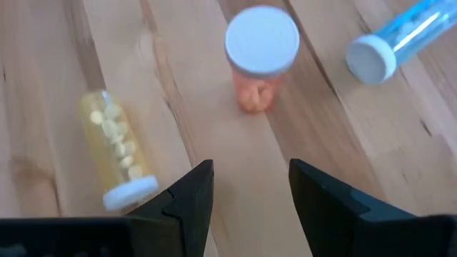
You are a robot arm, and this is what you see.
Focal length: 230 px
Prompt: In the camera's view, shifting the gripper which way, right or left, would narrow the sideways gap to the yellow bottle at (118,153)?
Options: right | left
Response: left

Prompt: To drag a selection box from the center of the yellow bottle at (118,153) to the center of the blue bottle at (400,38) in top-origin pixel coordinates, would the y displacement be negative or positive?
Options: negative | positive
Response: negative

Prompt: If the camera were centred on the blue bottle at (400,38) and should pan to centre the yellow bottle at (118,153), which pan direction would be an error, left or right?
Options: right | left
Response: right

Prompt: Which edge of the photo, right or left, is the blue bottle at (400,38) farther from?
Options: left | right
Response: left

